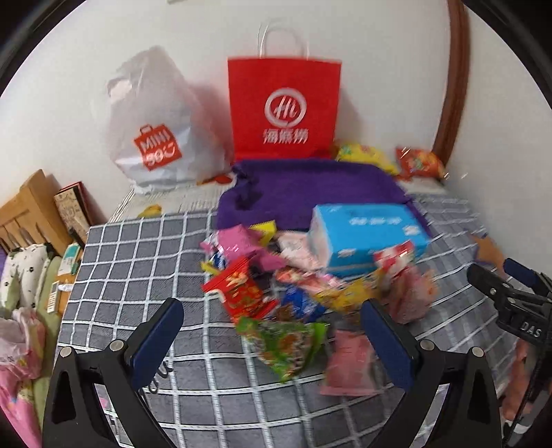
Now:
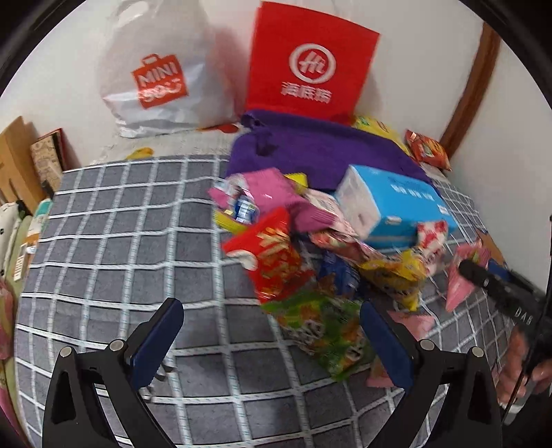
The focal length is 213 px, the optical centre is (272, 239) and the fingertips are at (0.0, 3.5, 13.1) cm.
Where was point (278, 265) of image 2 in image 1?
[241, 299]
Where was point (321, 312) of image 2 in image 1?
[258, 331]
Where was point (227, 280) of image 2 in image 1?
[213, 310]
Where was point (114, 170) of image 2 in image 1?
[130, 227]
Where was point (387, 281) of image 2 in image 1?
[334, 306]
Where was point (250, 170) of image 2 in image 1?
[225, 227]
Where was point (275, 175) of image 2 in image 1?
[240, 231]
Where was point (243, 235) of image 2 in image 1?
[218, 279]
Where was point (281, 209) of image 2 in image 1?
[242, 258]
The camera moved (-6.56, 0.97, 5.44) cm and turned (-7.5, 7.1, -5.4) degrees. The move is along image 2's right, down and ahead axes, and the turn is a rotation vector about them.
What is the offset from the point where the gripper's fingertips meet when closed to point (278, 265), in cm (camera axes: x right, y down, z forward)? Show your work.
Match in image 1: (241, 299)
Lens distortion: small
With the camera's turn undone = (241, 299) rotated by (7.5, -7.1, 5.4) degrees = (210, 267)
Shift in x = 210 - 278 = -68 px
Pixels from centre = 210 - 272 = -62 px
Depth = (focal length · move right - pixels from centre · move ahead) / shift = (213 · (-6.56) - (-62) · 5.44) / (-68) = (-1397.28 - (-337.28)) / (-68) = -1060 / (-68) = 15.6 cm
Right of the camera = (x - centre x) · depth / focal length = (278 - 272) · 15.6 / 213 = 0.4 cm
Down from the camera = (y - centre y) · depth / focal length = (265 - 239) · 15.6 / 213 = 1.9 cm
Offset = (right, down, depth) - fingertips = (0.4, 1.9, 15.6) - (0.0, 3.5, 13.1) = (0.4, -1.6, 2.5) cm
Would the fingertips close on that exact spot? no
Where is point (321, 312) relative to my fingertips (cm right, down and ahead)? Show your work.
Match in image 1: (258, 331)
Lens distortion: small
With the camera's turn undone = (258, 331) rotated by (7.5, -7.1, 5.4) degrees = (225, 298)
Shift in x = 225 - 321 = -96 px
Pixels from centre = 225 - 272 = -47 px
Depth = (focal length · move right - pixels from centre · move ahead) / shift = (213 · (-6.56) - (-47) · 5.44) / (-96) = (-1397.28 - (-255.68)) / (-96) = -1141.6 / (-96) = 11.9 cm
Right of the camera ≈ 2.9 cm
Down from the camera ≈ 4.3 cm
Offset = (right, down, depth) - fingertips = (2.9, 4.3, 11.9) - (0.0, 3.5, 13.1) = (2.9, 0.8, -1.2) cm
Would the fingertips close on that exact spot? maybe
